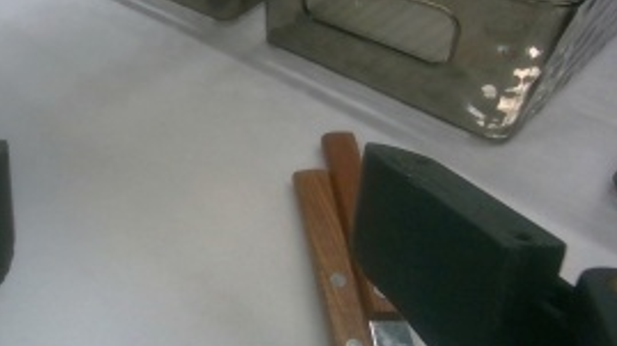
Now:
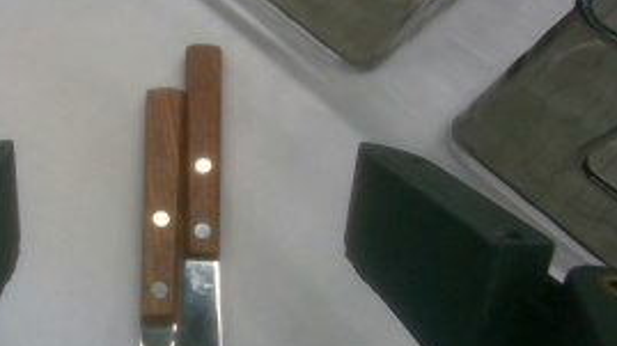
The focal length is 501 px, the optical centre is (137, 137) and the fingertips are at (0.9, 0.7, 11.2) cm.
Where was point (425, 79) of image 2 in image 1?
[565, 147]
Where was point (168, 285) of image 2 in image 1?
[362, 342]
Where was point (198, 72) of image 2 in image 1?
[337, 153]
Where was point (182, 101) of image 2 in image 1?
[329, 178]
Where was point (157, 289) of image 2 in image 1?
out of view
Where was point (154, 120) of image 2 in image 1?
[307, 195]
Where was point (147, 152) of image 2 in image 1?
[307, 224]
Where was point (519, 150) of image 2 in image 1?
out of view
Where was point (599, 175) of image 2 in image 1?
out of view
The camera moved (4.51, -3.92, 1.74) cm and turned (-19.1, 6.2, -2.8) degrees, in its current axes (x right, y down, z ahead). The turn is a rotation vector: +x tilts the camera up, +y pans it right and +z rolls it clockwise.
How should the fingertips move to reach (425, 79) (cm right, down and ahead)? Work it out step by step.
In image 1: (565, 147)
Lens distortion: small
With the camera's turn undone = (565, 147) rotated by (19.1, -6.2, 2.8) degrees = (497, 0)
Shift in y = 0 - 79 = -79 px
Pixels from centre = 0 - 137 = -137 px
Depth = (focal length * move down - pixels from centre * move ahead) / shift = (501 * (-3.92) - (-137) * 1.74) / (-79) = (-1963.92 - (-238.38)) / (-79) = -1725.54 / (-79) = 21.8 cm
Right of the camera: about 12.7 cm
Down from the camera: about -2.6 cm
Offset = (right, down, depth) - fingertips = (12.7, -2.6, 21.8) - (0.9, 0.7, 11.2) = (11.8, -3.3, 10.6) cm
Would closing now pinch that exact spot? no
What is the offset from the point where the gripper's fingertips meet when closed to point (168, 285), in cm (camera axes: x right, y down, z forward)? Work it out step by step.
In image 1: (362, 342)
Lens distortion: small
With the camera's turn undone = (362, 342) rotated by (19.1, -6.2, 2.8) degrees = (280, 169)
Shift in y = 169 - 285 = -116 px
Pixels from centre = 169 - 137 = 32 px
Depth = (focal length * move down - pixels from centre * move ahead) / shift = (501 * (-3.92) - 32 * 1.74) / (-116) = (-1963.92 - 55.68) / (-116) = -2019.6 / (-116) = 17.4 cm
Right of the camera = (x - centre x) * depth / focal length = (168 - 137) * 17.4 / 501 = 1.1 cm
Down from the camera = (y - centre y) * depth / focal length = (285 - 137) * 17.4 / 501 = 5.1 cm
Offset = (right, down, depth) - fingertips = (1.1, 5.1, 17.4) - (0.9, 0.7, 11.2) = (0.2, 4.4, 6.2) cm
Would closing now pinch that exact spot? no
